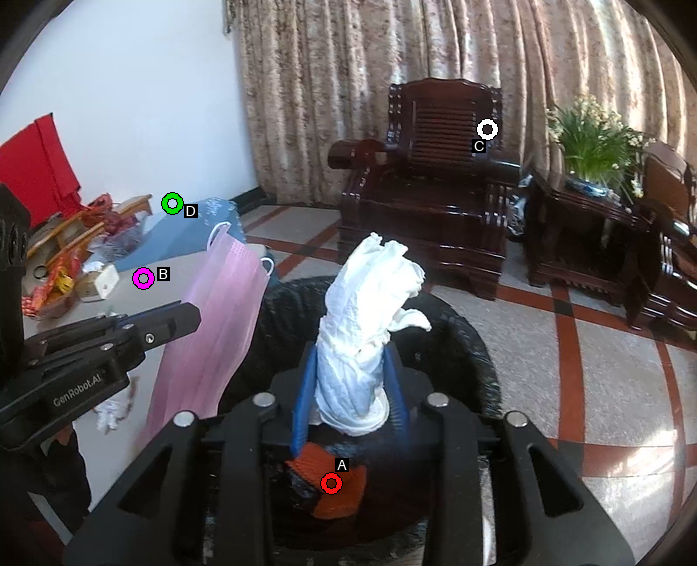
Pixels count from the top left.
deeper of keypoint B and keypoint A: keypoint B
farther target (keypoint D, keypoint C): keypoint D
